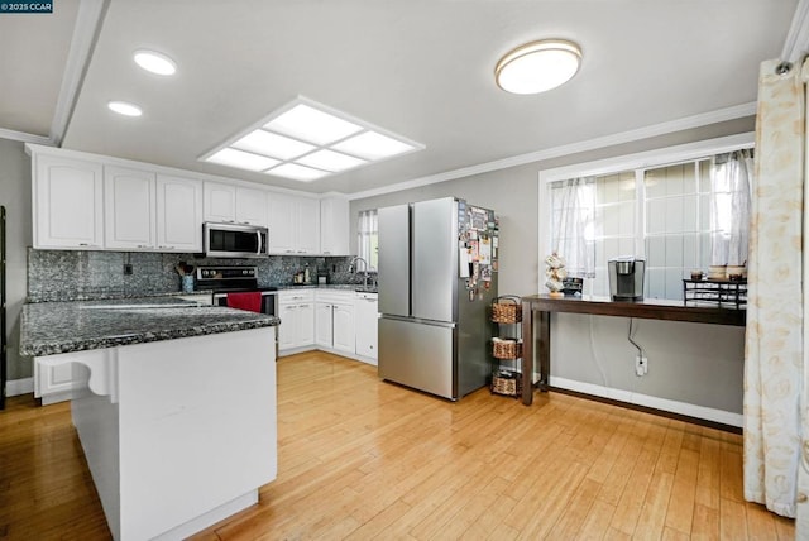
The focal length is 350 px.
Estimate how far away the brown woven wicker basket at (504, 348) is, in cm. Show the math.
Edges: (492, 348), (521, 348)
True size ≈ 27.9 cm
Apparent size = 521 - 492 = 29 px
Depth = focal length × true size / apparent size = 350 × 27.9 / 29 = 336.7 cm
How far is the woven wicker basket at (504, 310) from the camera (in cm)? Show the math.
Edges: (491, 310), (521, 310)
True size ≈ 28.3 cm
Apparent size = 521 - 491 = 30 px
Depth = focal length × true size / apparent size = 350 × 28.3 / 30 = 330.2 cm
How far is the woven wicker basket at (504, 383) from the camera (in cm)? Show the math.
Edges: (491, 383), (520, 383)
True size ≈ 26.6 cm
Apparent size = 520 - 491 = 29 px
Depth = focal length × true size / apparent size = 350 × 26.6 / 29 = 321.0 cm
